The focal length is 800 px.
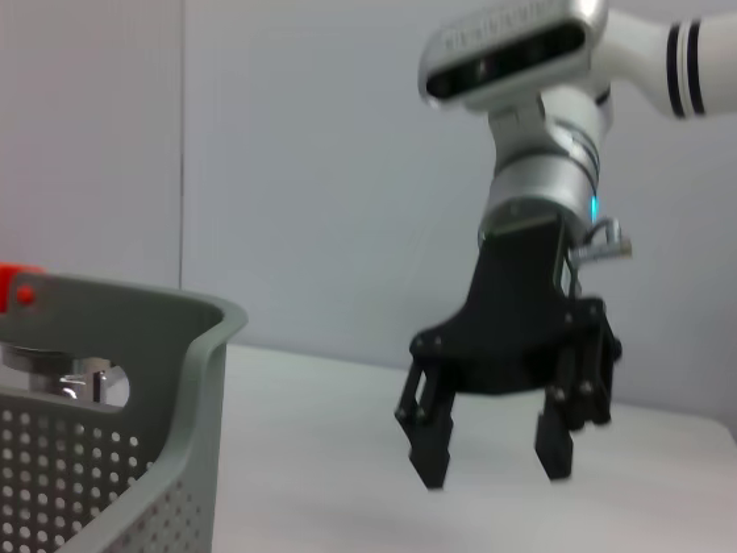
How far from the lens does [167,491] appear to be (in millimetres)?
284

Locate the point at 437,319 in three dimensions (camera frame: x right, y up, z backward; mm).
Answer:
(74, -46, -861)

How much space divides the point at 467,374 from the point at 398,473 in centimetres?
26.2

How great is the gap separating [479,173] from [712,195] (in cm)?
22.6

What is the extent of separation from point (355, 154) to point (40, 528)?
1.735 ft

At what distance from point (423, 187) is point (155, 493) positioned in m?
0.611

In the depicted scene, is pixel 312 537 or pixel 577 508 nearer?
pixel 312 537

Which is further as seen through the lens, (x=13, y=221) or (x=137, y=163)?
(x=137, y=163)

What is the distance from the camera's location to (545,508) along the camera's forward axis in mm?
600

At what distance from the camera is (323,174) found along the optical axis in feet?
2.789

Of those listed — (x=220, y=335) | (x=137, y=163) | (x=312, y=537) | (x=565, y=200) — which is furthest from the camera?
(x=137, y=163)

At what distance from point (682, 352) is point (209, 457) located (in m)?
0.646

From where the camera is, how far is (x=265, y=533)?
531 mm

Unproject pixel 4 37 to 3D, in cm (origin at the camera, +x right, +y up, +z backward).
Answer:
(-26.5, 17.4, -58.4)

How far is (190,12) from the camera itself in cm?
83.7

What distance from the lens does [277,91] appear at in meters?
0.839

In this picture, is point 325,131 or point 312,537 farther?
point 325,131

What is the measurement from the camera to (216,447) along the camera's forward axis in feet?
1.103

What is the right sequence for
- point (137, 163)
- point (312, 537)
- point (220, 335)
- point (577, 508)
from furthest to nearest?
point (137, 163) → point (577, 508) → point (312, 537) → point (220, 335)

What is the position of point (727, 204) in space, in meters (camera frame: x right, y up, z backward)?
(0.350, 0.070, -0.803)

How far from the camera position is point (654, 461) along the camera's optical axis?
2.313 feet

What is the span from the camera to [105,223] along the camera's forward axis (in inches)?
29.04

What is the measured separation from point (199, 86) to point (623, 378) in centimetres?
54.6
